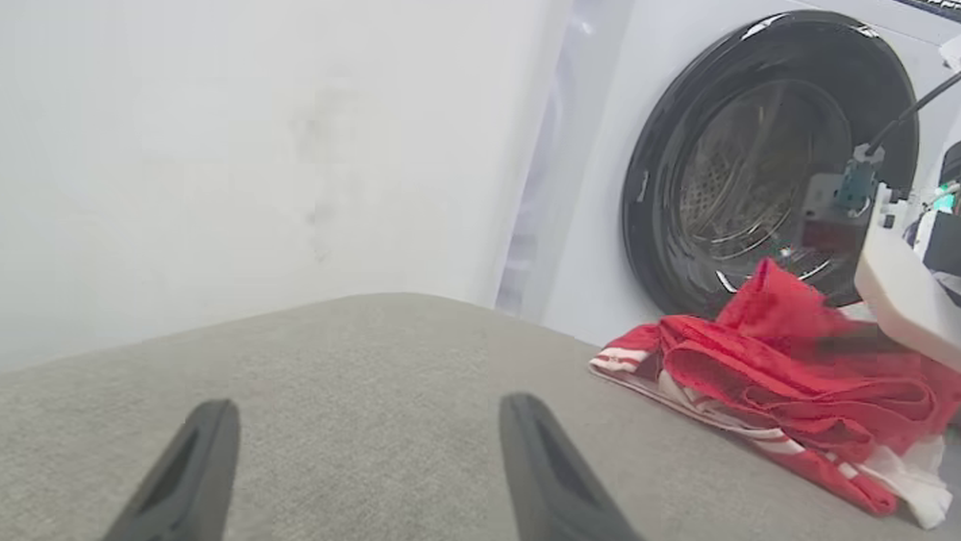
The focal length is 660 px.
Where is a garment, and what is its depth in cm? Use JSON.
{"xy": [842, 413], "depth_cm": 32.5}
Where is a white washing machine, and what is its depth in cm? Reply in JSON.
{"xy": [764, 14], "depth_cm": 94.5}
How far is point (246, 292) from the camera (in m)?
0.66
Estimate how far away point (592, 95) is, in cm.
95.1
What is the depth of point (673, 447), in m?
0.34
